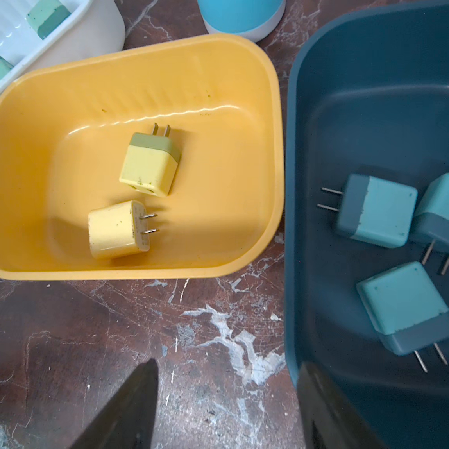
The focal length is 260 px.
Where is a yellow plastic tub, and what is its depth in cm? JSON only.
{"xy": [199, 84], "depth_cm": 22.9}
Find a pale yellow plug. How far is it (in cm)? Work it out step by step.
Location: (118, 233)
Opposite edges: (89, 235), (146, 224)
Span in pixels = √((146 − 89)² + (235 − 224)²) = 58 px
Real span ≈ 4.8 cm
Depth = focal length × real span ÷ span in pixels = 260 × 4.8 ÷ 58 = 21.5 cm
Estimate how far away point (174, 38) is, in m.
0.280
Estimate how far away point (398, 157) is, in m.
0.210
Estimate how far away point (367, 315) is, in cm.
19.5
